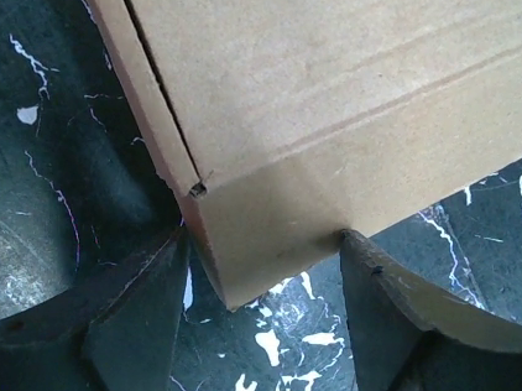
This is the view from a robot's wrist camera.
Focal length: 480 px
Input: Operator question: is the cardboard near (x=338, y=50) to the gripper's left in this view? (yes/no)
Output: No.
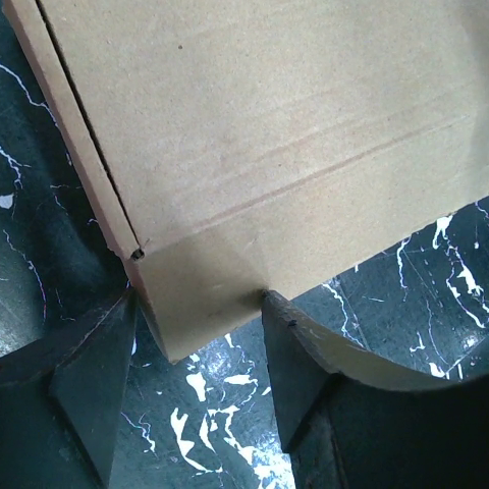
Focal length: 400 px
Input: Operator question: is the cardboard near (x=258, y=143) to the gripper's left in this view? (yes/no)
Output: No.
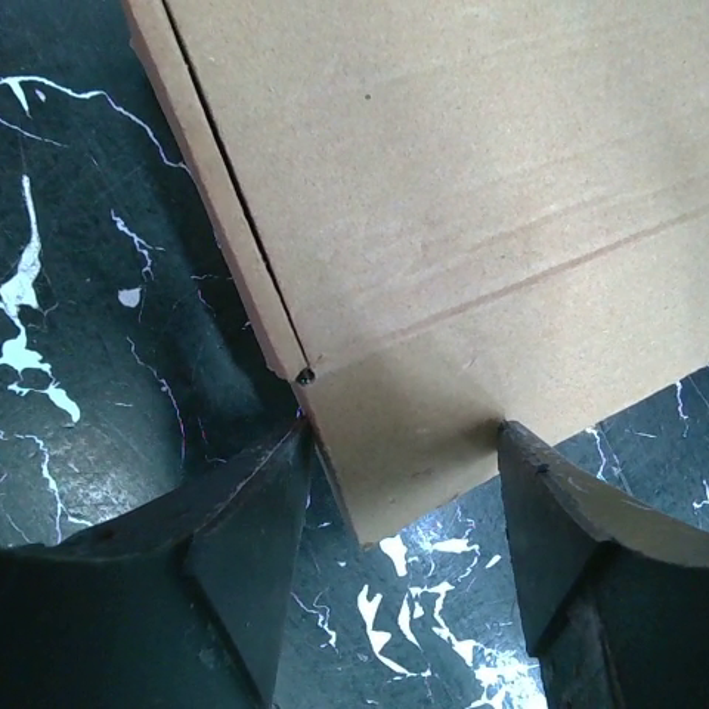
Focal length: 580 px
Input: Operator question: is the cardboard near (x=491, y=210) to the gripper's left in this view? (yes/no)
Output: No.
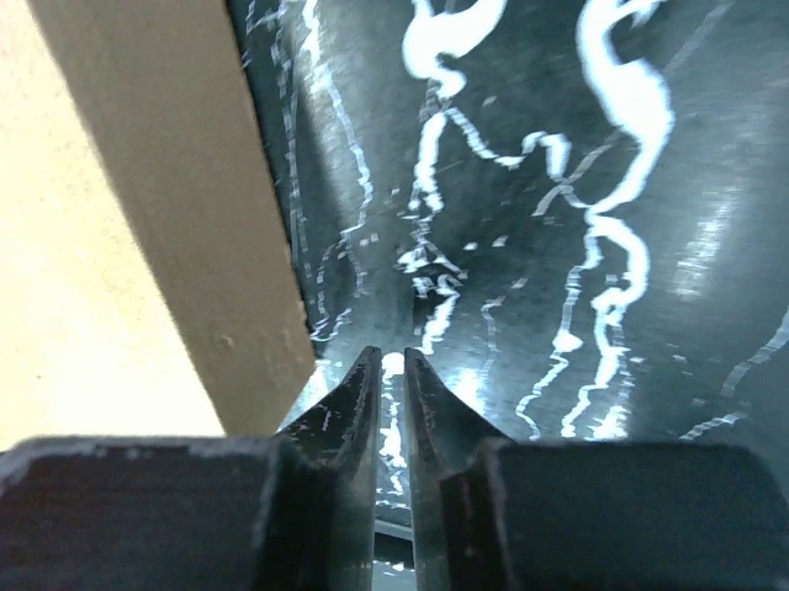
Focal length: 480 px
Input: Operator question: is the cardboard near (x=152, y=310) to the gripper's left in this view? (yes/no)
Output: Yes.
